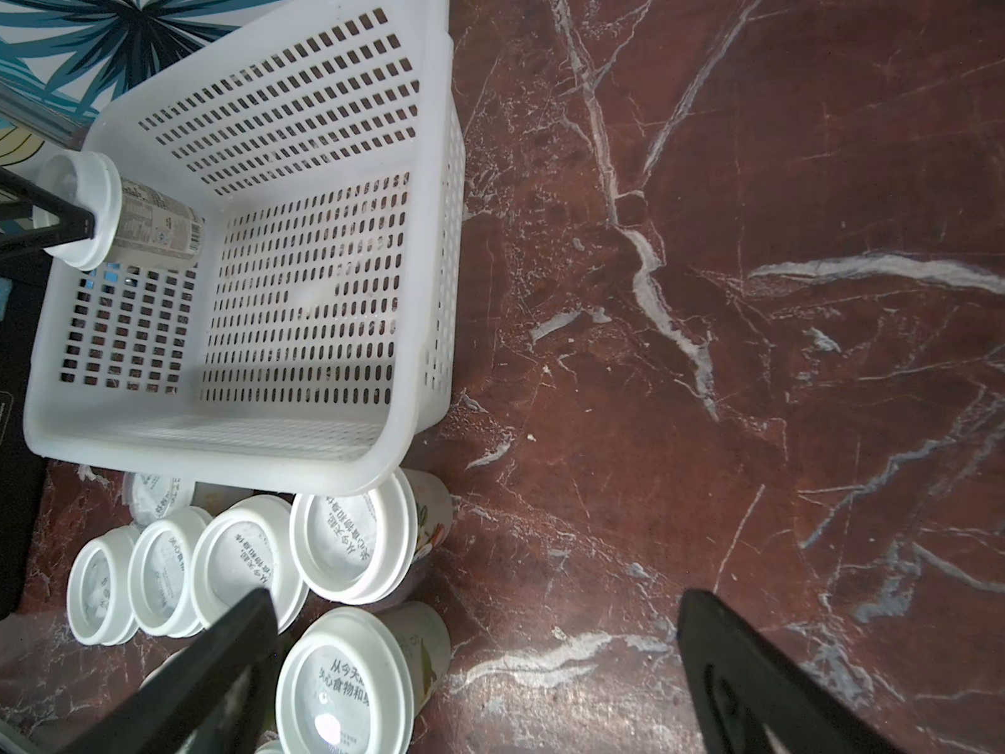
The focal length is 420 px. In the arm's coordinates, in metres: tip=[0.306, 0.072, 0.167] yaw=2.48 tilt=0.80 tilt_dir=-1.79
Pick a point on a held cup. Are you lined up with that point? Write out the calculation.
Held cup: pixel (142, 222)
Going straight down, the gripper lands at: (592, 536)
Gap right in the picture ≈ -0.281 m
Gap up in the picture ≈ 0.190 m
Picture right, in the arm's axes = (cos(yaw), sin(yaw)) = (cos(2.48), sin(2.48)) = (-0.789, 0.614)
Picture up, in the arm's axes = (-sin(yaw), cos(yaw)) = (-0.614, -0.789)
Move = gap right × picture right + gap up × picture up = -0.281 × (-0.789, 0.614) + 0.190 × (-0.614, -0.789) = (0.105, -0.322) m
Goal = tip + move = (0.306, 0.072) + (0.105, -0.322) = (0.411, -0.250) m
Distance to move = √(0.105² + (-0.322)²) = 0.339 m
Lined up (within 0.02 m)? 0.339 ≥ 0.02, so no
